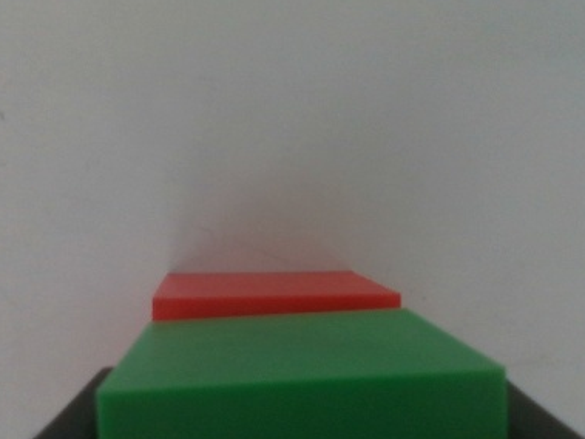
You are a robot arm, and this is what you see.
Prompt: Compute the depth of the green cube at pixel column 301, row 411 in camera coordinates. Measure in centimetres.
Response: About 8.9 cm from the camera.

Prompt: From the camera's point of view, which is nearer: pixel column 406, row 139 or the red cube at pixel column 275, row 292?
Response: Closer: the red cube at pixel column 275, row 292

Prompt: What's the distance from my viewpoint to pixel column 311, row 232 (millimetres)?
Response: Estimated at 188 mm.

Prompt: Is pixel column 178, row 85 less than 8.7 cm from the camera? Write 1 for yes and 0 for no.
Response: 0

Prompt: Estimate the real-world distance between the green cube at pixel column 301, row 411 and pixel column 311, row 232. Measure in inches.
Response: They're about 4.0 in apart.

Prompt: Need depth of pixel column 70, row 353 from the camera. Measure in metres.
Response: About 0.182 m from the camera.

